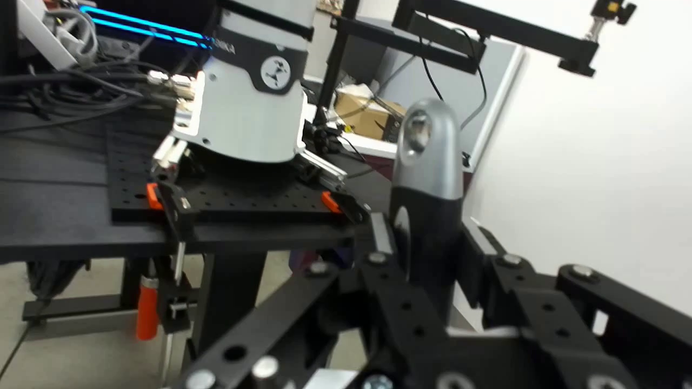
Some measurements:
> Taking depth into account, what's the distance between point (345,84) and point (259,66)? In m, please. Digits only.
1.798
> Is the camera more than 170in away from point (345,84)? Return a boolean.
false
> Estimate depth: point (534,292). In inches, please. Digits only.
4.1
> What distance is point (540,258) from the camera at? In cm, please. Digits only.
160.5
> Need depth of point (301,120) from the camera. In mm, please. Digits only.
543
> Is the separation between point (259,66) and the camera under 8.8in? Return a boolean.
false
